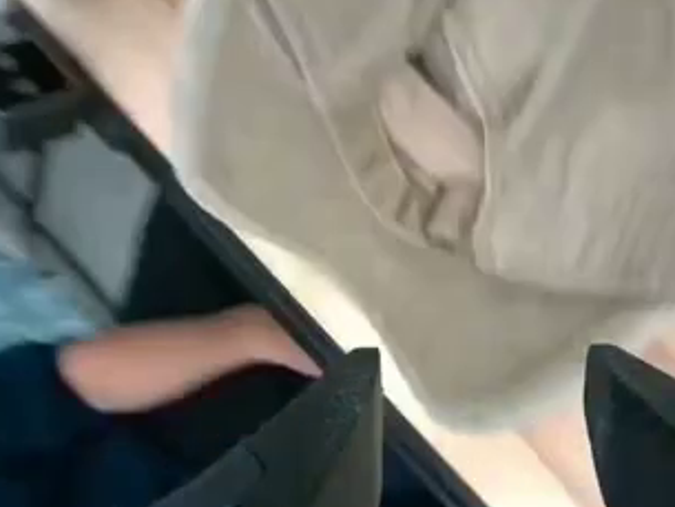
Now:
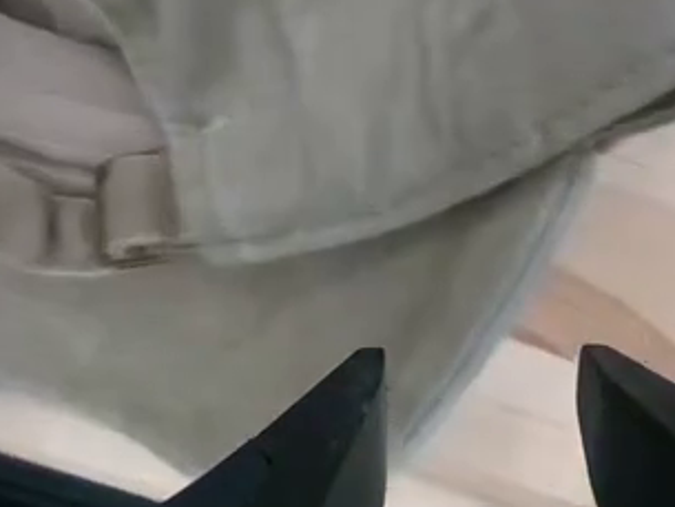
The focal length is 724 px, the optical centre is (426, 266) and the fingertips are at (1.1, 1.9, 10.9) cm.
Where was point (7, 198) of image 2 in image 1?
[391, 181]
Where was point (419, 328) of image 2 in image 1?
[562, 350]
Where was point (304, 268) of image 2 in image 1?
[523, 291]
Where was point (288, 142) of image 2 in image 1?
[545, 221]
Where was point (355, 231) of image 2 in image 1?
[557, 285]
